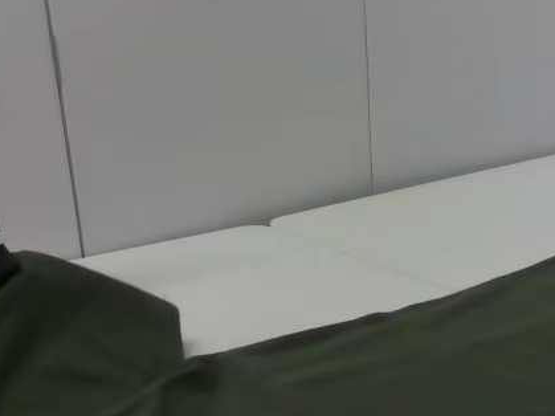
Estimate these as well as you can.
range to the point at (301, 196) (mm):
1011
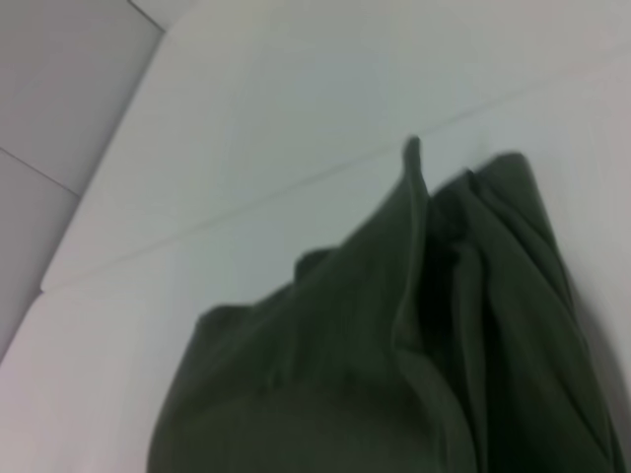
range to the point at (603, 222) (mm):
287
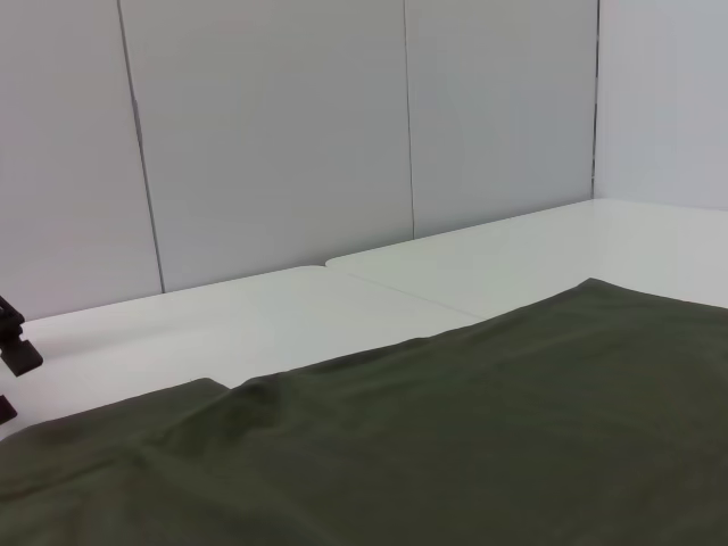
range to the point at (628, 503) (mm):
371
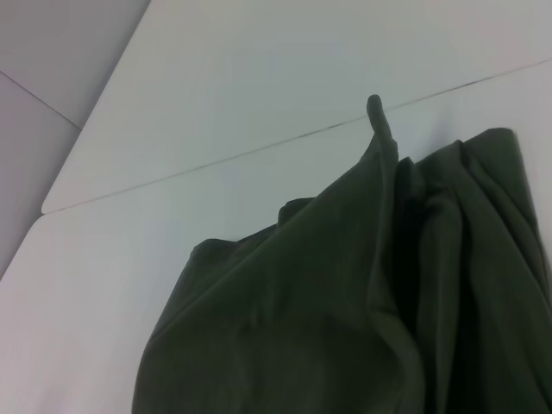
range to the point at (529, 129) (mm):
314
